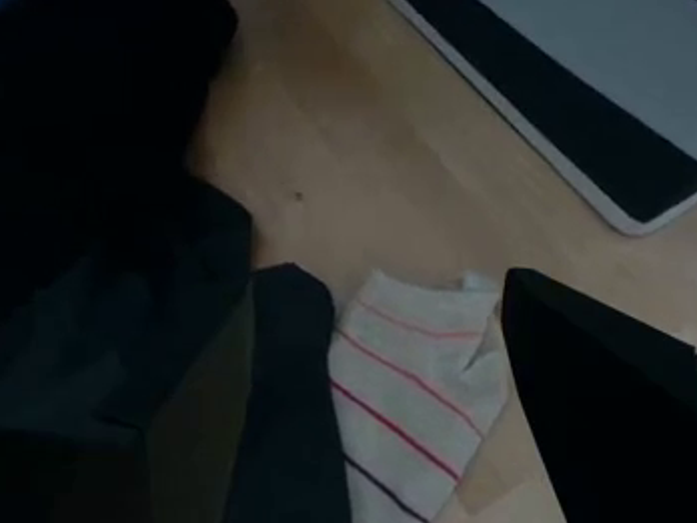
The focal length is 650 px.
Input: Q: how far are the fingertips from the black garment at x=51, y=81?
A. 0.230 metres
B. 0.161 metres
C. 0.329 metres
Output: A. 0.230 metres
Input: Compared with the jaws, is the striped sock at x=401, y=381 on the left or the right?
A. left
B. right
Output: B. right
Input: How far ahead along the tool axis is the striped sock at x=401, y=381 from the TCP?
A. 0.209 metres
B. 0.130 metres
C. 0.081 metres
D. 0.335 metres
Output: B. 0.130 metres
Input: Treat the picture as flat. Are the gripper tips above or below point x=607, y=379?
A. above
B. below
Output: A. above
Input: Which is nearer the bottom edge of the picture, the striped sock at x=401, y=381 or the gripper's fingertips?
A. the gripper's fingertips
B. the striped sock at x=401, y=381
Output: B. the striped sock at x=401, y=381
